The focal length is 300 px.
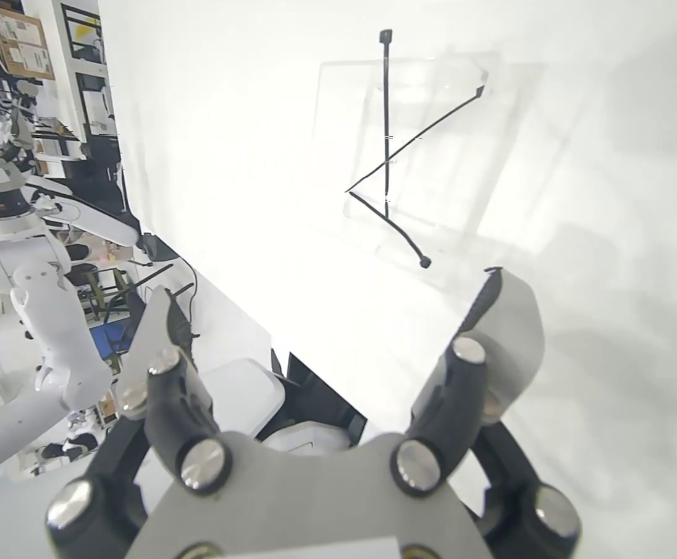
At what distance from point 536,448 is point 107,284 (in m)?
4.653

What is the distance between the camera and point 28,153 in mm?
378

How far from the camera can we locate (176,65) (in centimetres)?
32.8

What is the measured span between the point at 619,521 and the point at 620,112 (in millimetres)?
197

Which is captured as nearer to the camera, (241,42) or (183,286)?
(241,42)

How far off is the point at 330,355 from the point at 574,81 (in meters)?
0.240

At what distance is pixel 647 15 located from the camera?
10.6cm

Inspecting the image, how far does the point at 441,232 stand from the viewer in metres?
0.176

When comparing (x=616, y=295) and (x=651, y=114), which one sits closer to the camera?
(x=651, y=114)

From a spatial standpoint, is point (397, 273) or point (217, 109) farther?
point (217, 109)

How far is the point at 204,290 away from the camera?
2.233 m

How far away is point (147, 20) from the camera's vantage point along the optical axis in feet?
1.144

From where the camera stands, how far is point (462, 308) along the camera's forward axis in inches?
7.06

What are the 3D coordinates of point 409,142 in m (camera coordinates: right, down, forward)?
(0.044, -0.084, 0.172)

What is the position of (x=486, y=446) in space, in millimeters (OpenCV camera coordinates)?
(43, 48, 85)

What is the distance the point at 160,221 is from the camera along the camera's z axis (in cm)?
49.9

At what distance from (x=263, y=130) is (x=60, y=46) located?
1.535m
